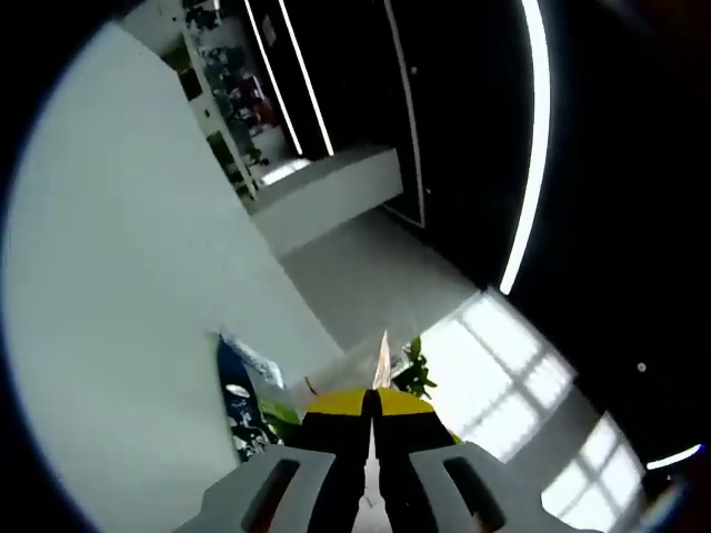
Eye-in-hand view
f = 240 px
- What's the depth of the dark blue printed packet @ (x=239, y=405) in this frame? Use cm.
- Depth: 14.1 cm.
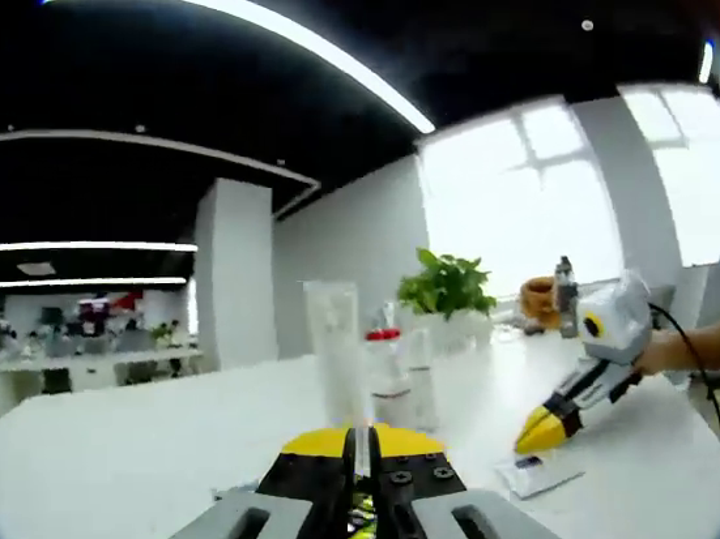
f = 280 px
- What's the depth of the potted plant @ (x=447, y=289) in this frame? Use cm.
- Depth: 92.2 cm.
